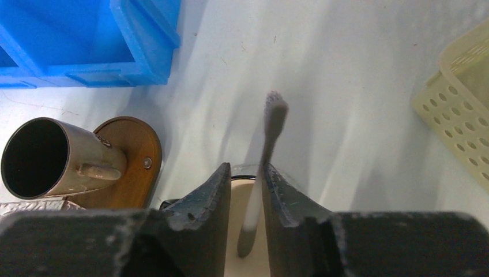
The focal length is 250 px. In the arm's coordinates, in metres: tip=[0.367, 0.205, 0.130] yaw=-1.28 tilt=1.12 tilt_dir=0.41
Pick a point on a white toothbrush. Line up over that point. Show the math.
White toothbrush: at (274, 100)
Going straight down, the gripper lands at: (273, 179)
Error right in the picture ≈ 0.004 m
Error up in the picture ≈ 0.086 m
Picture right, in the arm's axes = (cos(yaw), sin(yaw)) = (cos(-1.28), sin(-1.28)) = (0.287, -0.958)
Picture up, in the arm's axes = (-sin(yaw), cos(yaw)) = (0.958, 0.287)
Move = error right × picture right + error up × picture up = 0.004 × (0.287, -0.958) + 0.086 × (0.958, 0.287) = (0.084, 0.021) m
Target = tip + move = (0.367, 0.205) + (0.084, 0.021) = (0.451, 0.226) m
Length of the move = √(0.084² + 0.021²) = 0.087 m
Lined up already (within 0.02 m)? 0.087 ≥ 0.02, so no
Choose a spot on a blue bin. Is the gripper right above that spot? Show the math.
Blue bin: at (92, 43)
Going straight down, the gripper lands at: (273, 179)
Error right in the picture ≈ -0.251 m
Error up in the picture ≈ 0.193 m
Picture right, in the arm's axes = (cos(yaw), sin(yaw)) = (cos(-1.28), sin(-1.28)) = (0.287, -0.958)
Picture up, in the arm's axes = (-sin(yaw), cos(yaw)) = (0.958, 0.287)
Move = error right × picture right + error up × picture up = -0.251 × (0.287, -0.958) + 0.193 × (0.958, 0.287) = (0.113, 0.296) m
Target = tip + move = (0.367, 0.205) + (0.113, 0.296) = (0.480, 0.501) m
Length of the move = √(0.113² + 0.296²) = 0.317 m
Lined up (within 0.02 m)? 0.317 ≥ 0.02, so no
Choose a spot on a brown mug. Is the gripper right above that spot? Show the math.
Brown mug: at (49, 173)
Going straight down, the gripper lands at: (273, 179)
Error right in the picture ≈ -0.193 m
Error up in the picture ≈ 0.003 m
Picture right, in the arm's axes = (cos(yaw), sin(yaw)) = (cos(-1.28), sin(-1.28)) = (0.287, -0.958)
Picture up, in the arm's axes = (-sin(yaw), cos(yaw)) = (0.958, 0.287)
Move = error right × picture right + error up × picture up = -0.193 × (0.287, -0.958) + 0.003 × (0.958, 0.287) = (-0.053, 0.186) m
Target = tip + move = (0.367, 0.205) + (-0.053, 0.186) = (0.314, 0.391) m
Length of the move = √((-0.053)² + 0.186²) = 0.193 m
Lined up (within 0.02 m)? 0.193 ≥ 0.02, so no
